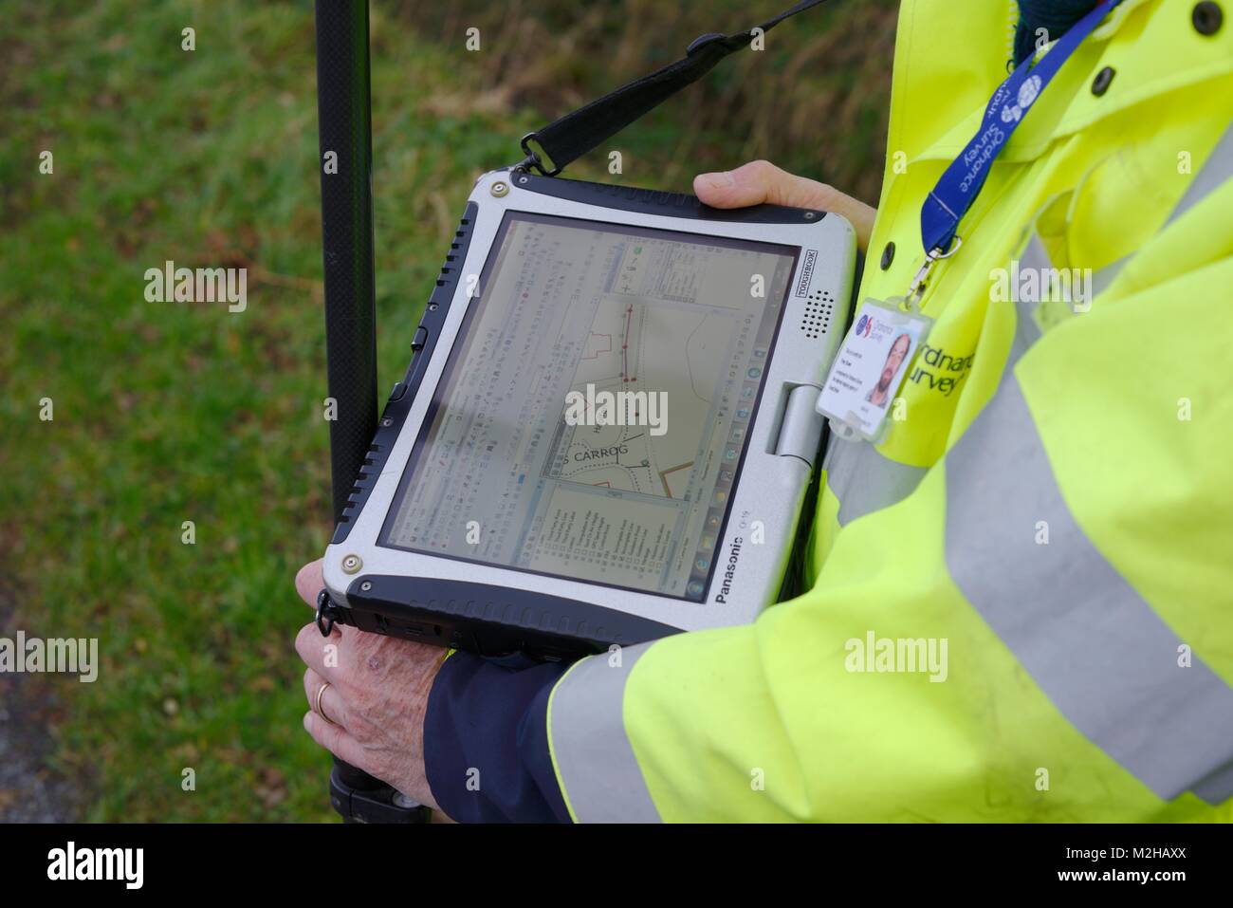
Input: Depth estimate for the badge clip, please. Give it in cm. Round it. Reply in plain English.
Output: 86cm from the camera.
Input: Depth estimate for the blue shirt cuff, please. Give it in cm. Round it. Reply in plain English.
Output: 89cm from the camera.
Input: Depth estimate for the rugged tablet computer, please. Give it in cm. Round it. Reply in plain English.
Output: 93cm from the camera.
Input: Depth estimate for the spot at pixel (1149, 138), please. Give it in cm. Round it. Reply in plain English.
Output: 76cm from the camera.
